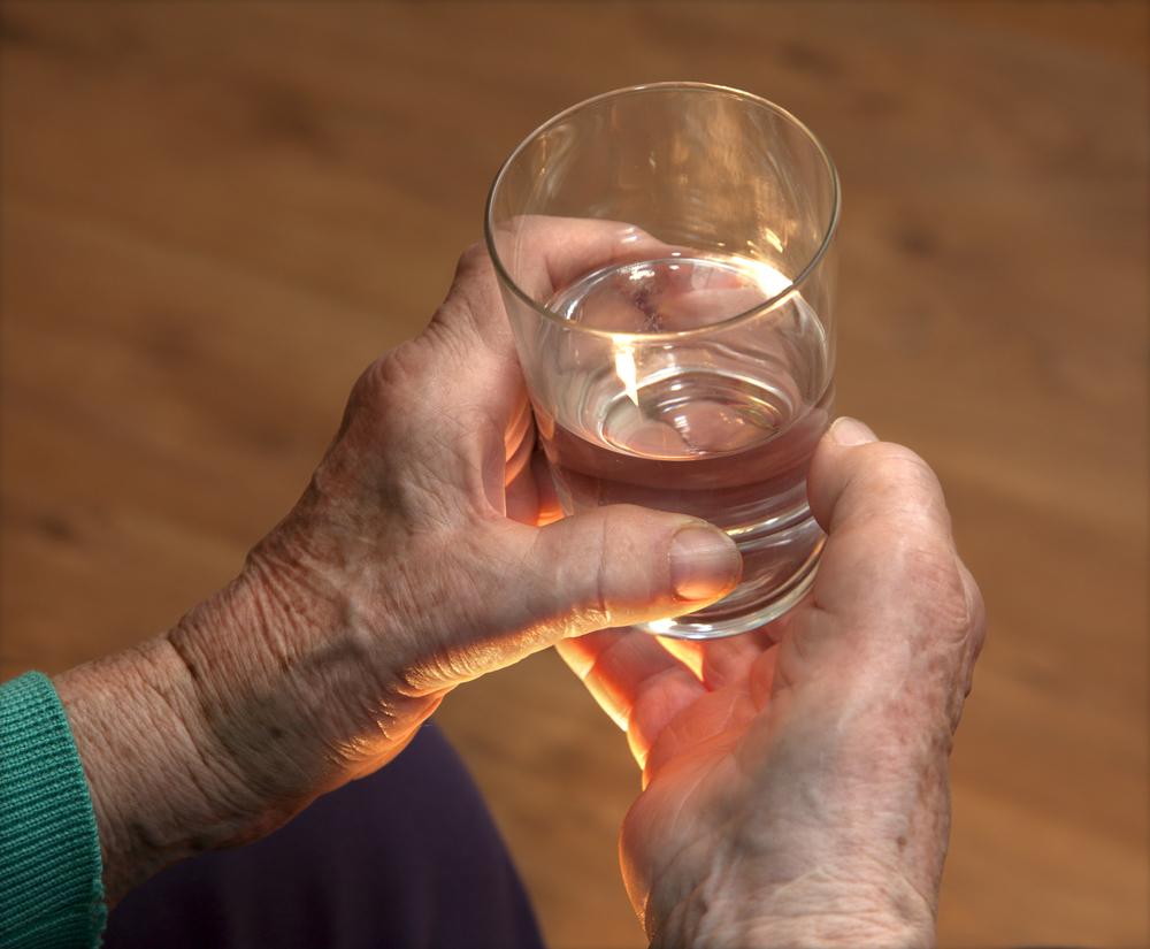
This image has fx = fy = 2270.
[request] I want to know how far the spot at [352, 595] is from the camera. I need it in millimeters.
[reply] I'd say 520 millimeters.
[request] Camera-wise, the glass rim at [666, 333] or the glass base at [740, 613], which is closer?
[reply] Should be the glass rim.
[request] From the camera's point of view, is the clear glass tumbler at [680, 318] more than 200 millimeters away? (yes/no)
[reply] yes
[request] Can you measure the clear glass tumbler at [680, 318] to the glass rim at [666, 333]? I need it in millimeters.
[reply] About 68 millimeters.
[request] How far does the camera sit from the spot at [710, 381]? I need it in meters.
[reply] Somewhere near 0.504 meters.
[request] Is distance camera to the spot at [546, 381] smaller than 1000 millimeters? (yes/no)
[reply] yes
